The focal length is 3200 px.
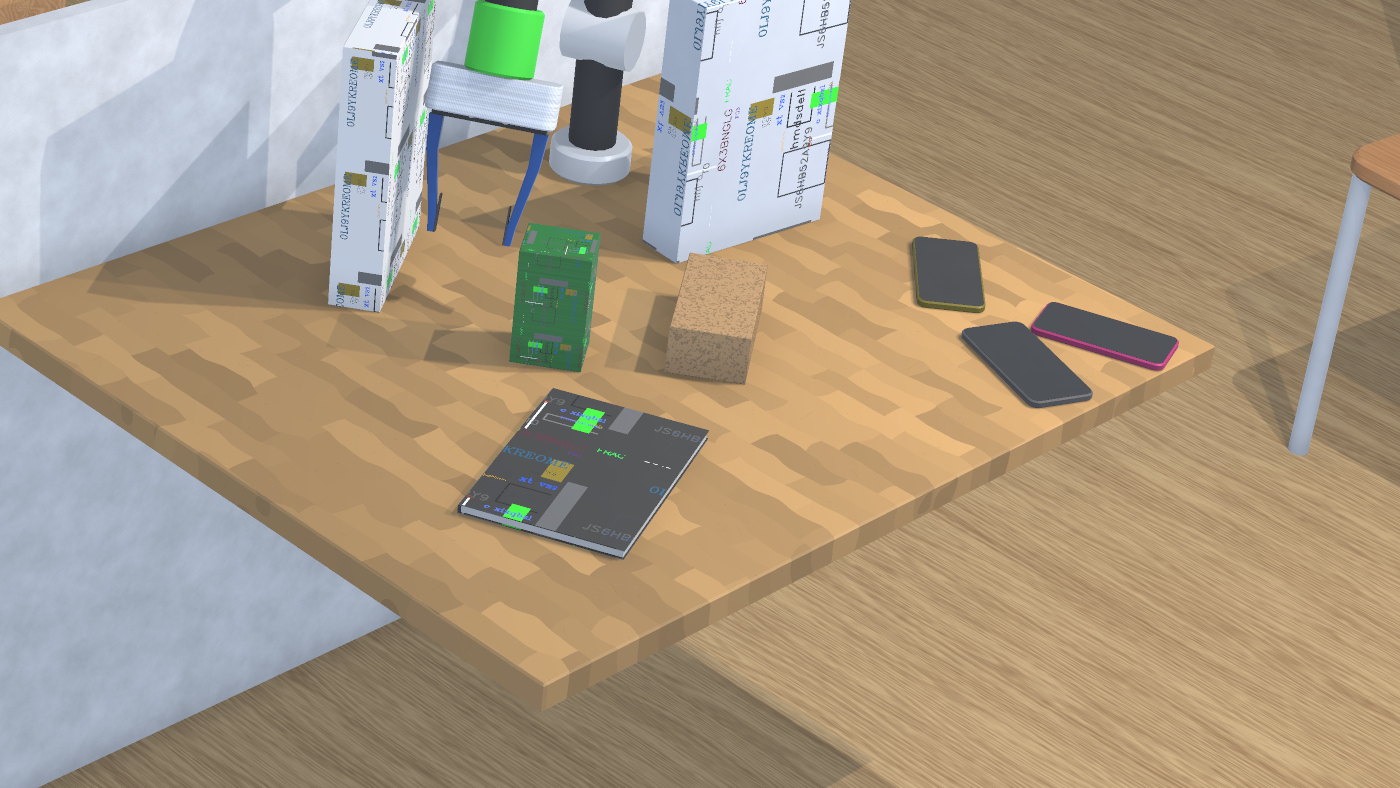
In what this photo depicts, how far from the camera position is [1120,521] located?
13.996 ft

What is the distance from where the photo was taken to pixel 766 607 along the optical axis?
3.997m

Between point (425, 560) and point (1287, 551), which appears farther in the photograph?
point (1287, 551)

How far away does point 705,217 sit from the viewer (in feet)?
11.063

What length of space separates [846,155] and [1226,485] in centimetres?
103.7

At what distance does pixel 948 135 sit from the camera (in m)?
5.247

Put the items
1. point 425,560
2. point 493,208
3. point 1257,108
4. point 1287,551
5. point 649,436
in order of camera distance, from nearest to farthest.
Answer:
point 425,560 < point 649,436 < point 493,208 < point 1287,551 < point 1257,108

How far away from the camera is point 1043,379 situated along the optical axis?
10.598 feet

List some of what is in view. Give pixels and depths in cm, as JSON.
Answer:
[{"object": "phone", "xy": [1026, 364], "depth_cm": 325.3}]

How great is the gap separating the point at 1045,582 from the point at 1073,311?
2.703ft

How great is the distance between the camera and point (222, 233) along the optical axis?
3324 millimetres

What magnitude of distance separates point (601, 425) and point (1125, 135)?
8.033 feet

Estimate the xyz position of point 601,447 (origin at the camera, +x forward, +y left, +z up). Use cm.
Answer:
(302.0, 9.3, -5.0)

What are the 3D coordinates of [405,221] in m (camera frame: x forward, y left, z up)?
(3.286, 0.302, 0.177)

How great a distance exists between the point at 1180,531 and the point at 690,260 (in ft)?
4.019

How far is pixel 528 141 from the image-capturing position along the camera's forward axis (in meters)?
3.589

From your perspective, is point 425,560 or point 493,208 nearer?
point 425,560

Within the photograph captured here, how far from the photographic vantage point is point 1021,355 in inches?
128.68
